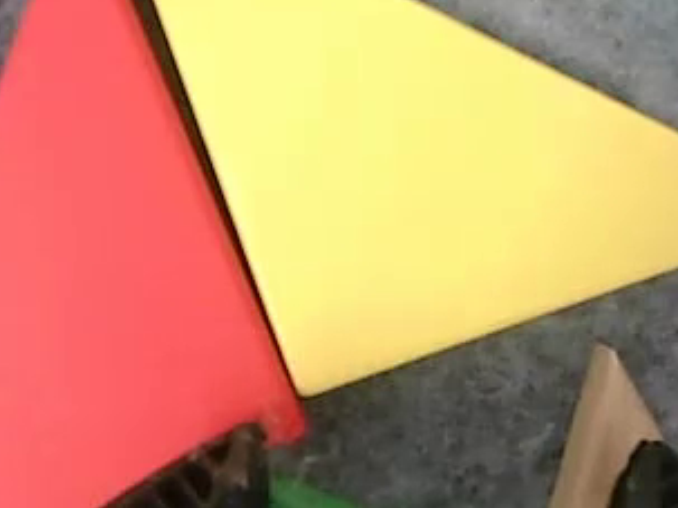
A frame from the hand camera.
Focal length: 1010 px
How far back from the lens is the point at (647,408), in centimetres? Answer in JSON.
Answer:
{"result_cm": 12.9}
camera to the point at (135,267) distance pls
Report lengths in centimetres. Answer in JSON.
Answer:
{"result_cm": 12.1}
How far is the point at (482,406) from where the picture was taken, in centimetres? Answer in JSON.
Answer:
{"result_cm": 13.6}
